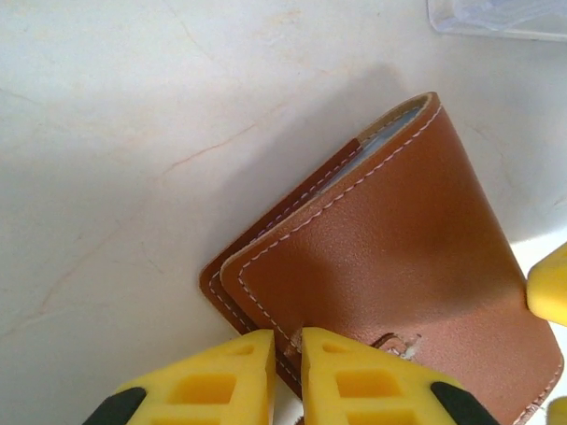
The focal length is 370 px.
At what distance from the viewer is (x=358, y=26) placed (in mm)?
106

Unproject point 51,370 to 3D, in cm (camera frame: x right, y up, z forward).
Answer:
(-4.8, -3.3, 7.5)

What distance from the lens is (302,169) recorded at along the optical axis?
0.100 meters

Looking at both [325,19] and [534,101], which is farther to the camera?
[534,101]

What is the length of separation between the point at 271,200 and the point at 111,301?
0.145 feet

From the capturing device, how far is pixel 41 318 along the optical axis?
7.3 centimetres

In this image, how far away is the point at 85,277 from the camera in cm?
7.7

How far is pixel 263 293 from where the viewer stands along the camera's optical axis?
0.082 m

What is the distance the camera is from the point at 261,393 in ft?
0.204

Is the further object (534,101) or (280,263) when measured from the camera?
(534,101)

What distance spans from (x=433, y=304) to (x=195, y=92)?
8.1 centimetres

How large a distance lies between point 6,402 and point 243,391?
0.049 metres

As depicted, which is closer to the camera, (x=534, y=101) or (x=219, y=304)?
(x=219, y=304)

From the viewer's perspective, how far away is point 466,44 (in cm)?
12.9

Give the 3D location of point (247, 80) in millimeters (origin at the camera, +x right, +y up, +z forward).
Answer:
(-9, 33, 91)

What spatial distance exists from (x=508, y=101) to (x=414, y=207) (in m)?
0.087

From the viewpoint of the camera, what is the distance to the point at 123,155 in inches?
3.10
